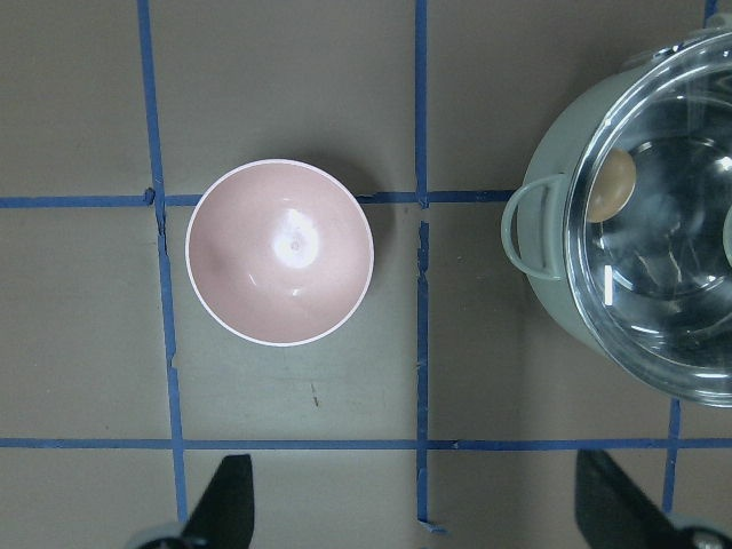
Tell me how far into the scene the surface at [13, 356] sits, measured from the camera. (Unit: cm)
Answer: about 52.2 cm
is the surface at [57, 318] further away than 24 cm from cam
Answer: yep
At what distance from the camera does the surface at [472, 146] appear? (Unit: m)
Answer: about 0.477 m
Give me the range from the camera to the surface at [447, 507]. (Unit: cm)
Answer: about 53.0 cm
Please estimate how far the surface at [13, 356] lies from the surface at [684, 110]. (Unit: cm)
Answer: about 63.9 cm
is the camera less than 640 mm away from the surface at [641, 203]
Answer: yep
